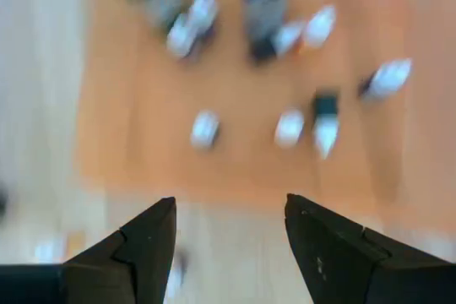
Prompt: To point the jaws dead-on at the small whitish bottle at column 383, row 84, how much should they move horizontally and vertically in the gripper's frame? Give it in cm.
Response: 11.4 cm to the right, 3.7 cm up

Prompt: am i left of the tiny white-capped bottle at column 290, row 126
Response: yes

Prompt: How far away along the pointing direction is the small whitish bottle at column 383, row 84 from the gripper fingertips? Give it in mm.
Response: approx. 95 mm

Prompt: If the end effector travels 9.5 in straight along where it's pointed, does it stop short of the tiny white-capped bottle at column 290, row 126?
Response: no

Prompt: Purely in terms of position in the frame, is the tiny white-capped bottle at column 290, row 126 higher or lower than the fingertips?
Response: higher

